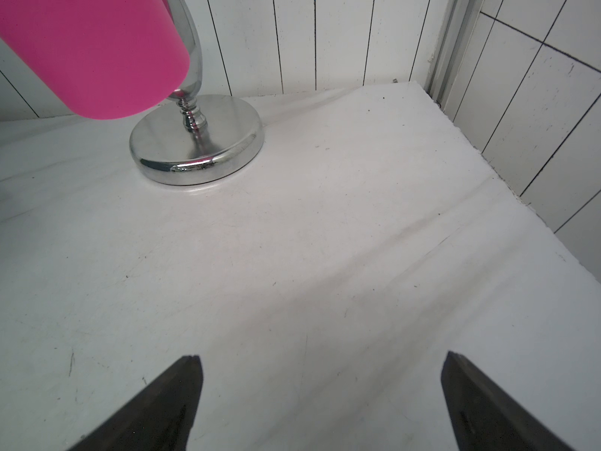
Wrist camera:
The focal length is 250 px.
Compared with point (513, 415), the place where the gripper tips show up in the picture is higher.
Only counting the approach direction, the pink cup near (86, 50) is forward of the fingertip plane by 0.09 meters.
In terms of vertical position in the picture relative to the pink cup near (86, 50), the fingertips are further down.
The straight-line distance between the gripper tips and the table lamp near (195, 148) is 0.26 meters.
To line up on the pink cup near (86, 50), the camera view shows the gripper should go up.
